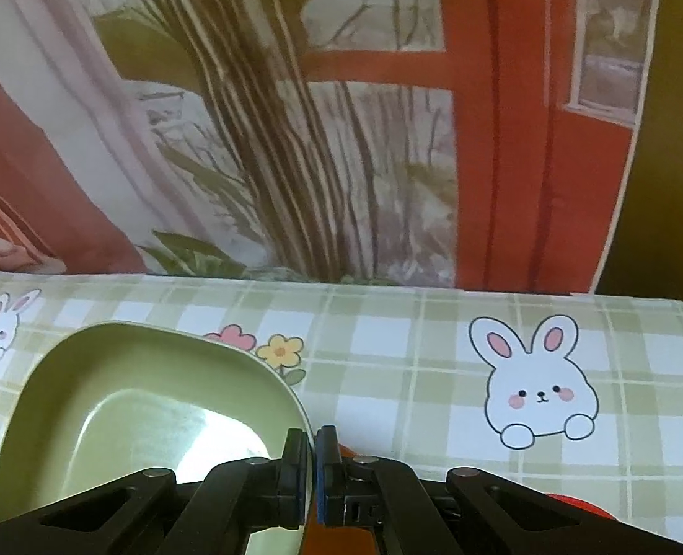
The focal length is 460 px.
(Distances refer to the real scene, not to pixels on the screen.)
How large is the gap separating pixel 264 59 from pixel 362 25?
5.6 cm

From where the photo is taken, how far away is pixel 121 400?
170mm

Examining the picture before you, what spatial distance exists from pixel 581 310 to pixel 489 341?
7.3 centimetres

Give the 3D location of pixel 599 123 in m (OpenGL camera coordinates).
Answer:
(0.141, 0.087, -0.216)

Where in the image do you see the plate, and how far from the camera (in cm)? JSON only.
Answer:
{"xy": [134, 412], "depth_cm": 16.8}

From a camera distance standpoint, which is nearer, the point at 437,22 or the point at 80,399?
the point at 80,399

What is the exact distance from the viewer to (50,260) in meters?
0.432

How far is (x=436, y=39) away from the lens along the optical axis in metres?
0.205

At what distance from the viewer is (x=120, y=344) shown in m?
0.167

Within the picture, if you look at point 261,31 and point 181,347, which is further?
point 261,31

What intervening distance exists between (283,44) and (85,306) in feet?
0.902

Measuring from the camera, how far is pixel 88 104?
25.8cm

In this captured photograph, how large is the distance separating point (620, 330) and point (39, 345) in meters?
0.451

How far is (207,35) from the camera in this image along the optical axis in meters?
0.216

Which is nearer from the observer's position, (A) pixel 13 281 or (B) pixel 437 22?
(B) pixel 437 22

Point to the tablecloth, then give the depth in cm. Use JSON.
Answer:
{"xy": [580, 393], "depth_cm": 24.3}

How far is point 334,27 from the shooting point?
209mm

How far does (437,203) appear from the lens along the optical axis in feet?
0.947

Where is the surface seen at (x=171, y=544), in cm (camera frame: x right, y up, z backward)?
(-2.5, -3.9, -5.7)
